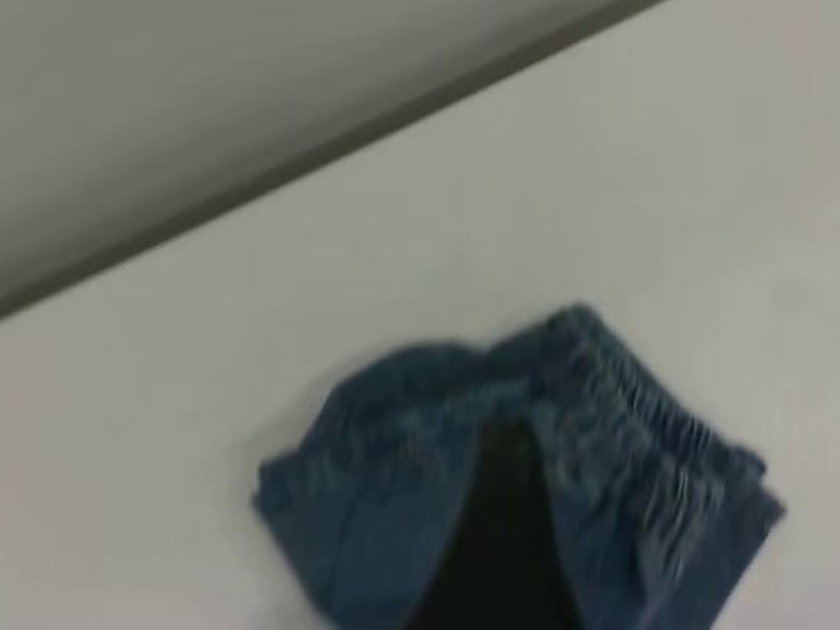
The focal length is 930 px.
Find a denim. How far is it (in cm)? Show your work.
Location: (664, 512)
Edges: (262, 468), (764, 468)
Size in the image = 764 − 262 = 502 px
True size ≈ 31.4 cm
Distance from the camera = focal length × true size ÷ size in the image = 930 × 31.4 ÷ 502 = 58.2 cm
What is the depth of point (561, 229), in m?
0.680
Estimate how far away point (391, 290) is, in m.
0.654
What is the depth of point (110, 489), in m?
0.591
